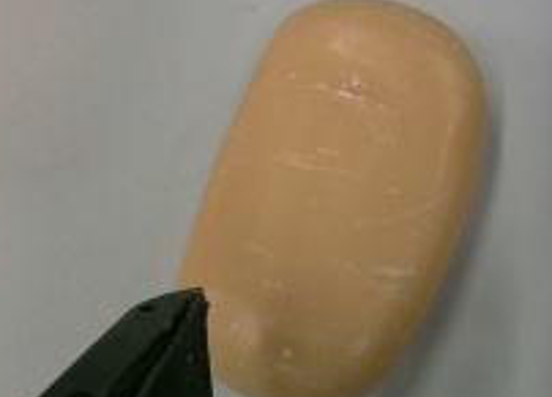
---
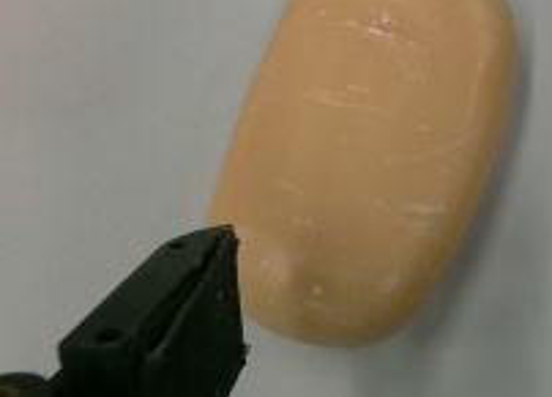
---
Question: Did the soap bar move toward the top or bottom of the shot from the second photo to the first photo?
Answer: Bottom.

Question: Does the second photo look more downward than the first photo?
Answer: Yes.

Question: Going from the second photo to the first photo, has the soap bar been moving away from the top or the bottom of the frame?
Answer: The top.

